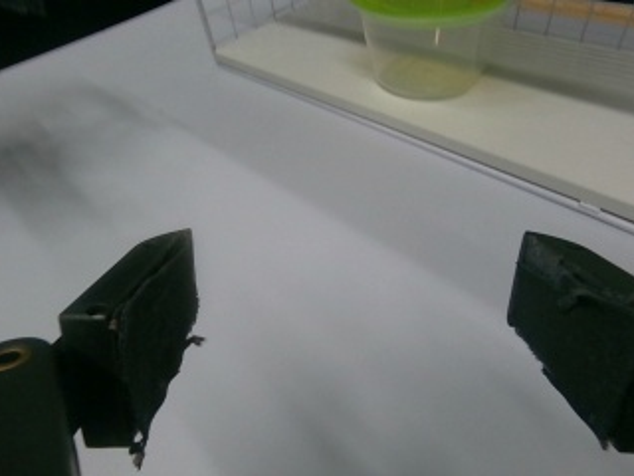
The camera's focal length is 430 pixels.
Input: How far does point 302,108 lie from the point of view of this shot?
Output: Estimated at 336 mm.
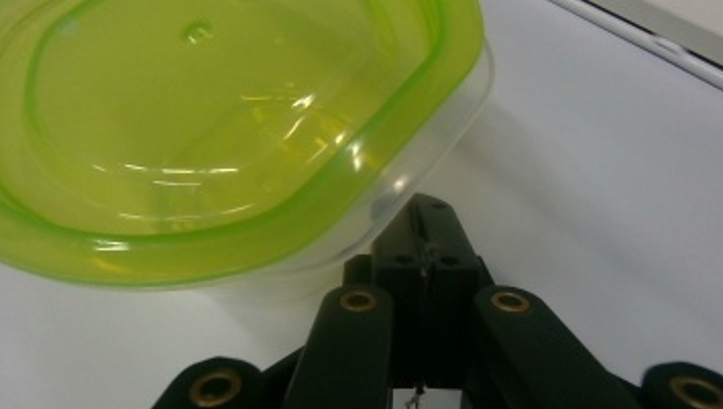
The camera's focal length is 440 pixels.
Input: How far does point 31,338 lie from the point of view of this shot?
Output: Estimated at 121 mm.
